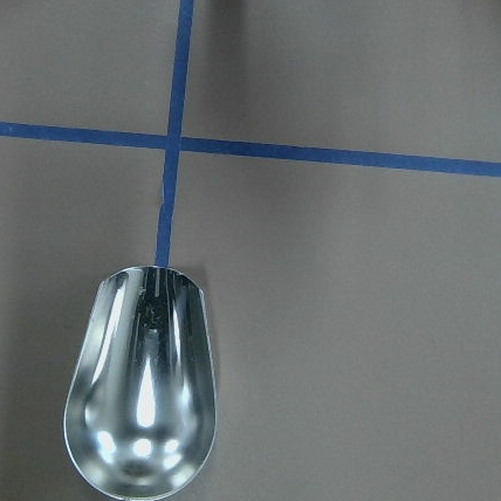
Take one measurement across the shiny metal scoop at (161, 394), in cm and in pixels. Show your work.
Real span ≈ 9.7 cm
Edge pixels: (68, 394), (214, 394)
Apparent span = 214 − 68 = 146 px
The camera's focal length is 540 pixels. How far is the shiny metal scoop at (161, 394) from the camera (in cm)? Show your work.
Depth = focal length × real span / apparent span = 540 × 9.7 / 146 = 35.9 cm
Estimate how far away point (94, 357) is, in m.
0.361
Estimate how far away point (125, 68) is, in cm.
38.9
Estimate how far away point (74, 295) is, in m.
0.387
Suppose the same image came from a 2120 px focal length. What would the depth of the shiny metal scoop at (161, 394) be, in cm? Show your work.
Depth = focal length × real span / apparent span = 2120 × 9.7 / 146 = 140.8 cm
